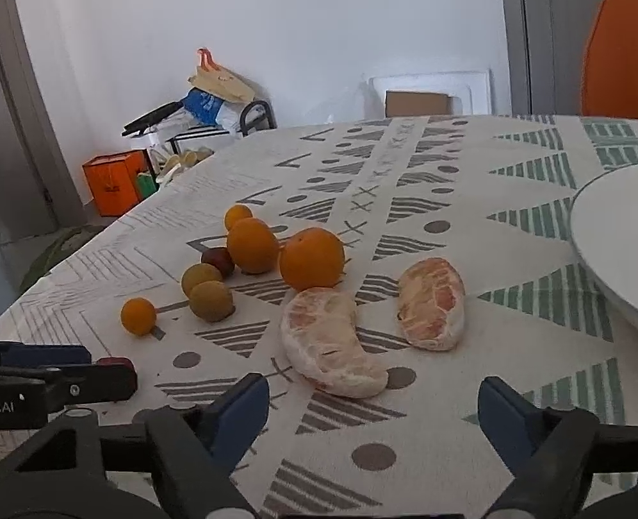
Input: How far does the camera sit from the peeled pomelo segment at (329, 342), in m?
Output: roughly 0.240 m
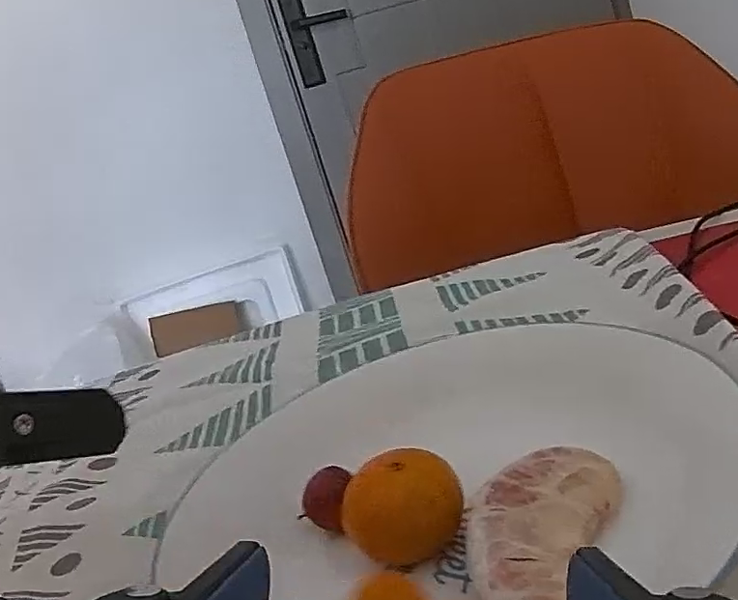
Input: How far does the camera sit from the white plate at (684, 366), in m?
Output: roughly 0.244 m
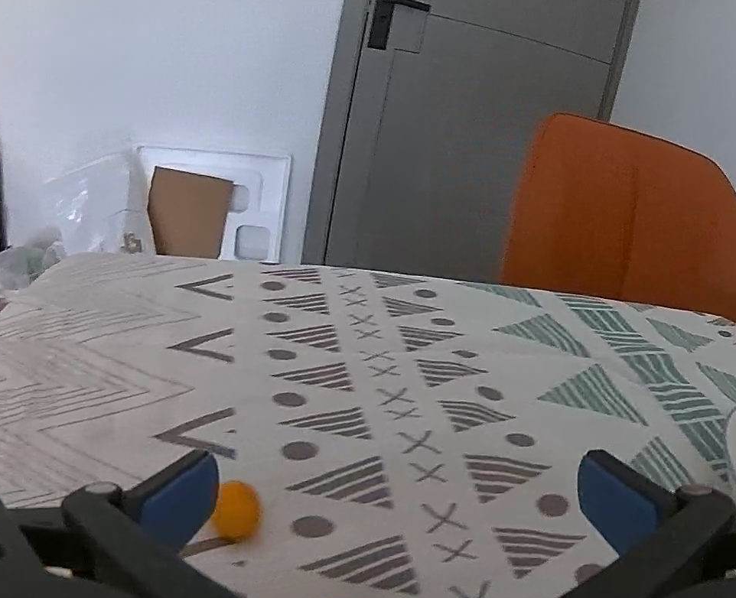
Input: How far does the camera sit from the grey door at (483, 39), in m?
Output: roughly 1.529 m
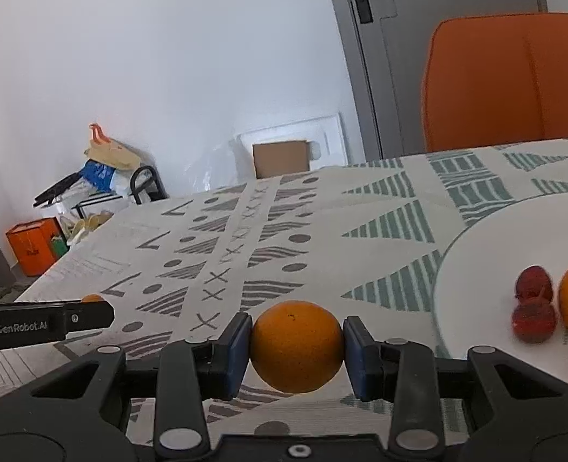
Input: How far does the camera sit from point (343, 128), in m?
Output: roughly 1.662 m
